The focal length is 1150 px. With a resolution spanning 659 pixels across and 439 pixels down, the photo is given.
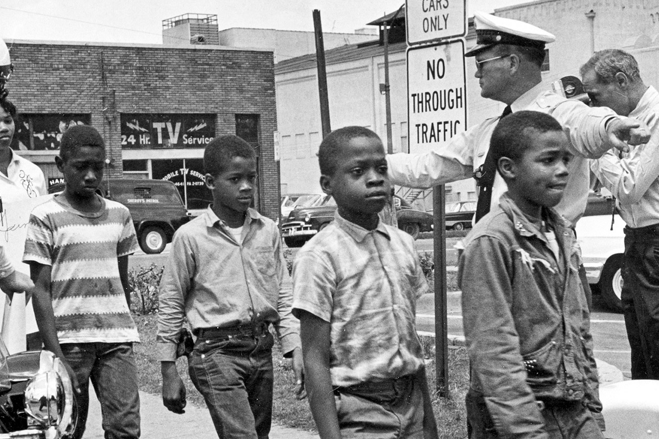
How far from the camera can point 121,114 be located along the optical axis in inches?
1330

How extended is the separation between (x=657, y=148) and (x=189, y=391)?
16.3ft

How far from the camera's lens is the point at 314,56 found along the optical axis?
162 ft

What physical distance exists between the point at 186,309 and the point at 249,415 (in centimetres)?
51

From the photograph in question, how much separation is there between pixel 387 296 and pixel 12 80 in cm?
2992

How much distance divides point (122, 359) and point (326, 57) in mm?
44647

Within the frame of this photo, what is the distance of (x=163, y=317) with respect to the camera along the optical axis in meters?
4.65

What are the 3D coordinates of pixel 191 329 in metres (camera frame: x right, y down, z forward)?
(-0.56, 0.44, 4.63)

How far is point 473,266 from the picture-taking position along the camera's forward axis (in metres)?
3.29

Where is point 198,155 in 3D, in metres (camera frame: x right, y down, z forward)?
(-4.01, -1.95, 35.34)

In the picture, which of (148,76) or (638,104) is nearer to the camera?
(638,104)

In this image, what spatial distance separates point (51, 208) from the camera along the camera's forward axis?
490 cm

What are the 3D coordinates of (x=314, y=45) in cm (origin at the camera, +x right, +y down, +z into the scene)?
(-78, -881, 5886)

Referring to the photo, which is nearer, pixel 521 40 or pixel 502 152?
pixel 502 152

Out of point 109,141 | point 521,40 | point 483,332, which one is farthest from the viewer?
point 109,141

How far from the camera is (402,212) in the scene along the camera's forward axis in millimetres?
30694

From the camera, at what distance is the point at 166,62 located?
3421cm

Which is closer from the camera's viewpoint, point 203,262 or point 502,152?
point 502,152

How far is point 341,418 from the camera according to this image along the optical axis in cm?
331

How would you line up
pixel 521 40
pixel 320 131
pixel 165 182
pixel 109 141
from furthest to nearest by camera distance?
pixel 320 131
pixel 109 141
pixel 165 182
pixel 521 40

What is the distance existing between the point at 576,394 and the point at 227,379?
63.5 inches

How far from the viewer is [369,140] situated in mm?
3457

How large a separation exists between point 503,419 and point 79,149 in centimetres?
240
